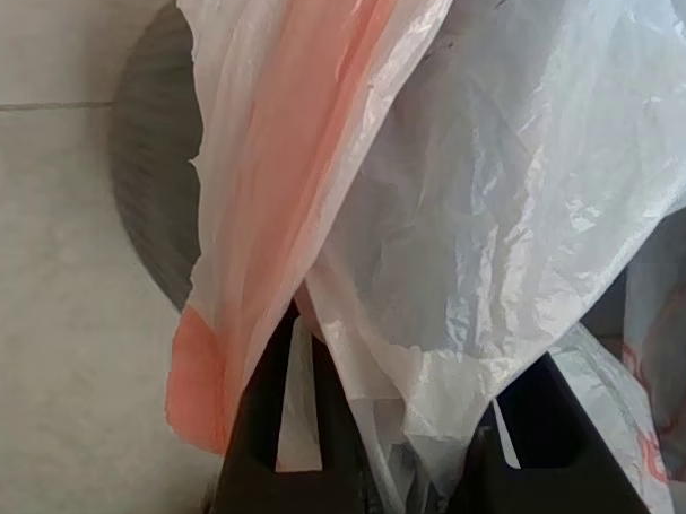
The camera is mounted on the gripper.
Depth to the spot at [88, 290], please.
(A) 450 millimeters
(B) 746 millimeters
A

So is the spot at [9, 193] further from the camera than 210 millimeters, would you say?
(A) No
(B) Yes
B

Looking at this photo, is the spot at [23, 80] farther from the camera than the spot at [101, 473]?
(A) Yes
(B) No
B

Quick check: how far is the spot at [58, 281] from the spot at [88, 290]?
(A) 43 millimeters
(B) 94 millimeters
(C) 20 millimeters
C

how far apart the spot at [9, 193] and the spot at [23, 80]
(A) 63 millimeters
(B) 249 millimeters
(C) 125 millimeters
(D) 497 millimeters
A

